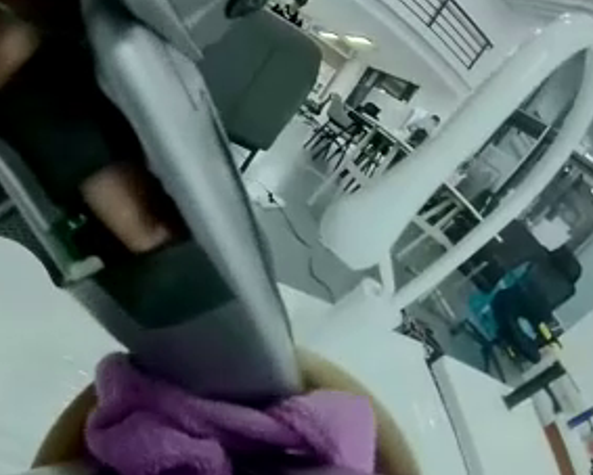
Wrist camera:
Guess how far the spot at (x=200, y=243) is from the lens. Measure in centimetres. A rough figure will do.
~6 cm
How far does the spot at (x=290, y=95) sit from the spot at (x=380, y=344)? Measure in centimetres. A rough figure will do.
~81 cm
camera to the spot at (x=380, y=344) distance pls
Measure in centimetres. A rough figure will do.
~45 cm
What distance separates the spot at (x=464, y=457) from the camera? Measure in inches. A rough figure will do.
~19 in
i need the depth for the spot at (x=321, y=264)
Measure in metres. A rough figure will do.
~1.73 m
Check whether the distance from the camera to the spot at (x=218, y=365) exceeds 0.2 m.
No
